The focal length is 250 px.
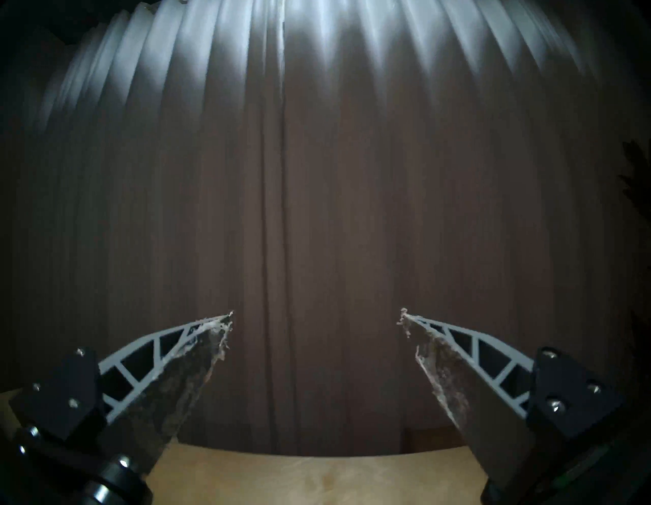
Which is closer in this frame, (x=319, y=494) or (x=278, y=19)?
(x=319, y=494)

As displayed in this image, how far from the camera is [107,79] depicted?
1.054 m

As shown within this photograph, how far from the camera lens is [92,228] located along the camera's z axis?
955mm

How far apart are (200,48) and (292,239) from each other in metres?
1.079

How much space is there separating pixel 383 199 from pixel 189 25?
140.1cm

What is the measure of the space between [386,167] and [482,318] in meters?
0.686

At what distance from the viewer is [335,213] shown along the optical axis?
93.4cm

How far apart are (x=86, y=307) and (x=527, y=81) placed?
7.502 feet

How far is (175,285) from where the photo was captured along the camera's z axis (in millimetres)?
908

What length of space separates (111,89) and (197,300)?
4.095 ft

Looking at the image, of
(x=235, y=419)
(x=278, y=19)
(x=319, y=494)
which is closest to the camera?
(x=319, y=494)

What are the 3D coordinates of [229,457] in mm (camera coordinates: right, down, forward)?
(-163, 363, 377)

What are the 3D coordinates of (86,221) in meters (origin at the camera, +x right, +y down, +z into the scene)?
(-1.080, -0.137, 0.961)

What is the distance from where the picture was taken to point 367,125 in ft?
3.167

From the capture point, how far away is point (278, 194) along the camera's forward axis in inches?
36.82

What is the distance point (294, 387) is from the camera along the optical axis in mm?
866

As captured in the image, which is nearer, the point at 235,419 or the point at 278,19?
the point at 235,419

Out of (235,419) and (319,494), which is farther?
(235,419)

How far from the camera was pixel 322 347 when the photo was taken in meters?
0.882

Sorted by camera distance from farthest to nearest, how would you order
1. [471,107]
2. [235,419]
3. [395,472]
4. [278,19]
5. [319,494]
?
[278,19] > [471,107] > [235,419] > [395,472] > [319,494]

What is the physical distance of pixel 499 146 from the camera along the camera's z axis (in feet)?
3.023

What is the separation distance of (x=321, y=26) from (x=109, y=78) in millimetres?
1184

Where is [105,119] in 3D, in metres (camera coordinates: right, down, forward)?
(-1.092, -0.663, 1.018)
